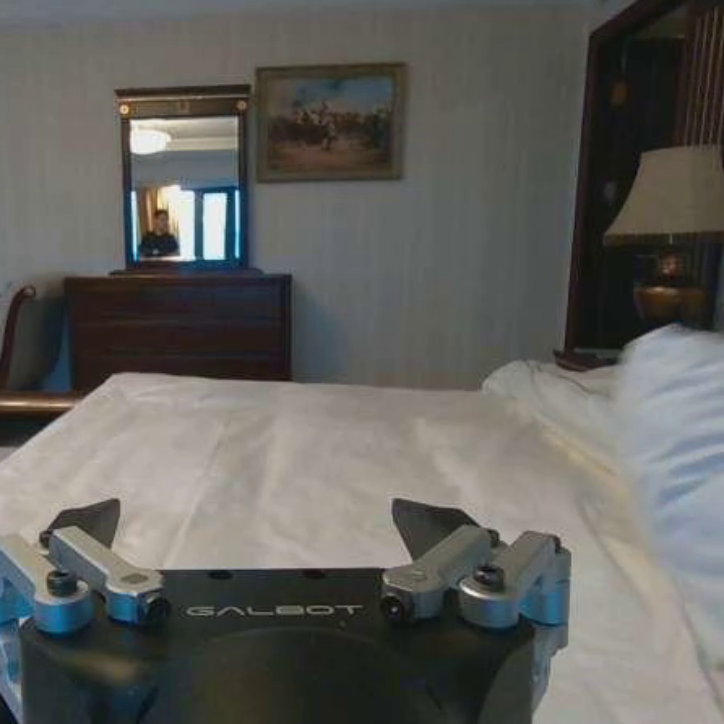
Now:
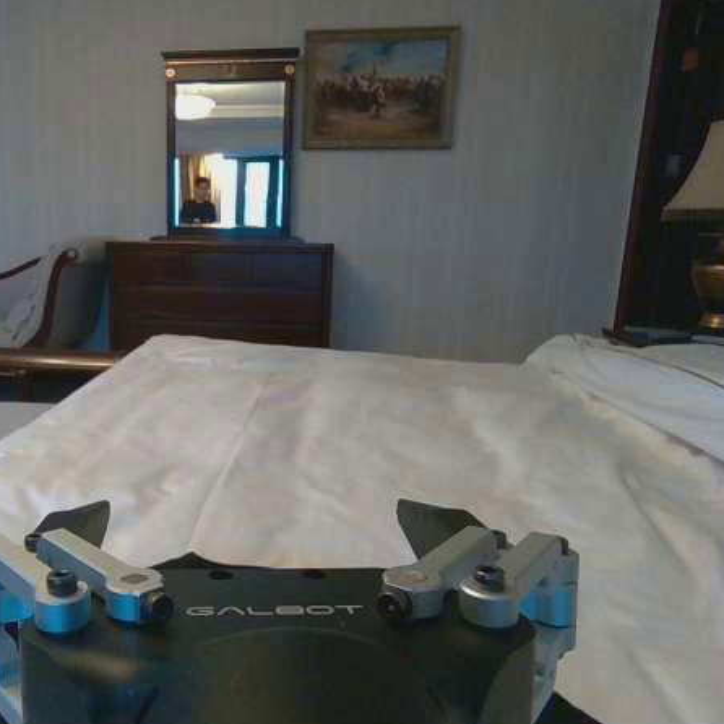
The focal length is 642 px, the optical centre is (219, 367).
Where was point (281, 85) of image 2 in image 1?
[234, 120]
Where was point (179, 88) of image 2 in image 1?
[134, 124]
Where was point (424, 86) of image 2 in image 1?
[373, 120]
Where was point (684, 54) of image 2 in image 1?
[612, 88]
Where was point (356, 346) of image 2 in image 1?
[316, 377]
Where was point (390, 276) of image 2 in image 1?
[348, 304]
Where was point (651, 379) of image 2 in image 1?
[602, 404]
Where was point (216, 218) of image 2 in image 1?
[175, 250]
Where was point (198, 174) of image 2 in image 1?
[156, 206]
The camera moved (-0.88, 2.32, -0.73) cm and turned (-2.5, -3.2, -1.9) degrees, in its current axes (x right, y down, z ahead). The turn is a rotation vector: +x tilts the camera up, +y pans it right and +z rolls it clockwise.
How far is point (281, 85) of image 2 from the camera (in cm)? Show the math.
Same point in image 1: (234, 120)
Lens distortion: small
Without the rotation = (234, 120) rotated by (2.5, 3.2, 1.9) degrees = (279, 88)
Parallax in y = 88 - 85 = 3 px, too small to triangulate
Depth ≈ 336.9 cm
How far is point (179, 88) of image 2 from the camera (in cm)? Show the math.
Same point in image 1: (134, 124)
Lens distortion: small
Without the rotation = (134, 124) rotated by (2.5, 3.2, 1.9) degrees = (178, 91)
Parallax in y = 91 - 88 = 3 px, too small to triangulate
Depth ≈ 342.6 cm
